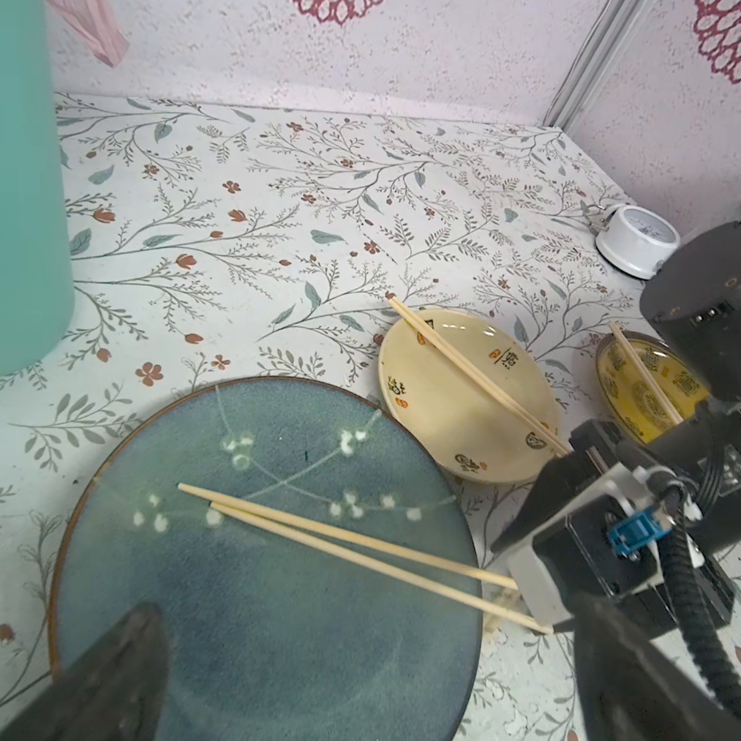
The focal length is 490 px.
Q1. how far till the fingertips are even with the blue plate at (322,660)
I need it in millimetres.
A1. Something like 89 millimetres.

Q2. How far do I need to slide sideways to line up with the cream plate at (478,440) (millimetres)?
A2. For the cream plate at (478,440): 69 millimetres to the right.

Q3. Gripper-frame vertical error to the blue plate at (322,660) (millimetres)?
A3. Estimate: 151 millimetres down.

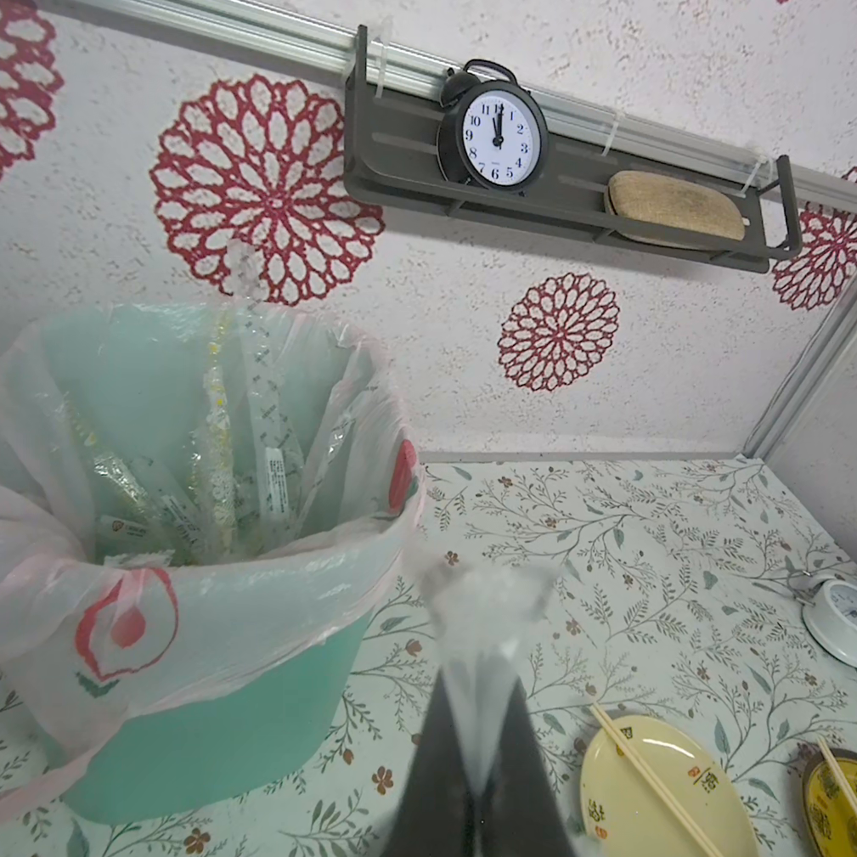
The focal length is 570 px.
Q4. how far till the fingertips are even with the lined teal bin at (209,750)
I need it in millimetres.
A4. Something like 145 millimetres.

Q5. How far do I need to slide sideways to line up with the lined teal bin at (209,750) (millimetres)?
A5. For the lined teal bin at (209,750): 167 millimetres to the left.

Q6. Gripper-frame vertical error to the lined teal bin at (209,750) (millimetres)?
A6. Estimate: 260 millimetres down.

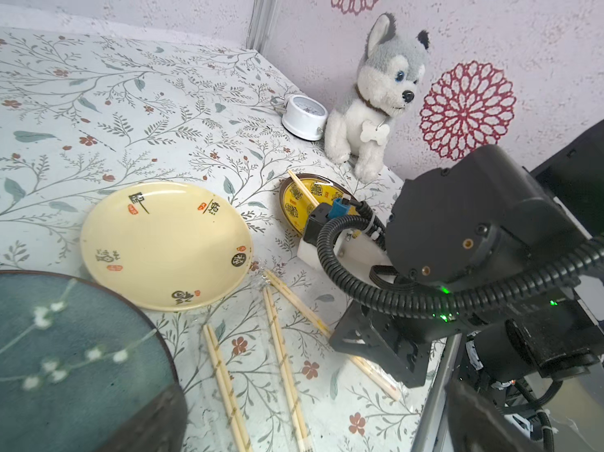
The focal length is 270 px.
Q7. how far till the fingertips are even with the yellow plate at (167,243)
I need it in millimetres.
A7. Something like 184 millimetres.

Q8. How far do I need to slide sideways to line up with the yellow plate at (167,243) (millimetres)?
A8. For the yellow plate at (167,243): 157 millimetres to the left.

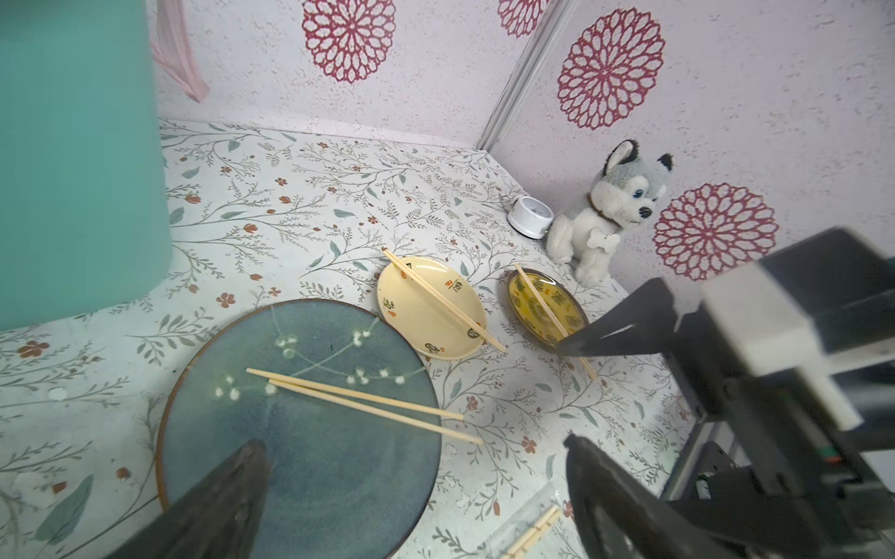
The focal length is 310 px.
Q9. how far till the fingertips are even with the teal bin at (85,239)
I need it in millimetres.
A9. Something like 139 millimetres.

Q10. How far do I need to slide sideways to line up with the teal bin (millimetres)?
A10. For the teal bin: 232 millimetres to the left.

